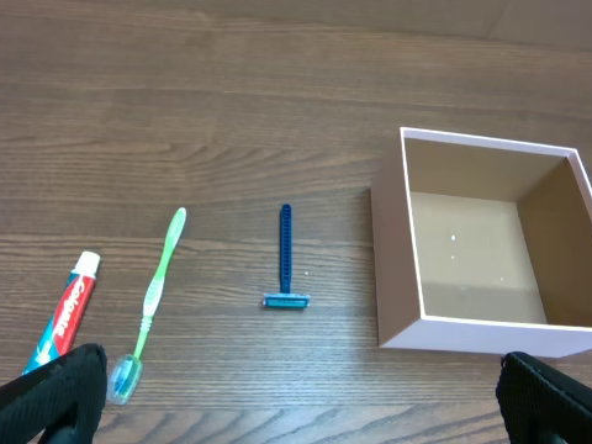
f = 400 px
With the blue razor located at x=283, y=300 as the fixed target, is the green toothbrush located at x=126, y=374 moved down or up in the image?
up
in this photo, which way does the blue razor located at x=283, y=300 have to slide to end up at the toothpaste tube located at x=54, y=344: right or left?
left
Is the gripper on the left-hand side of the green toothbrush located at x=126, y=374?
No.
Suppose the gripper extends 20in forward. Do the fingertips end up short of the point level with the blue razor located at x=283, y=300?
No.
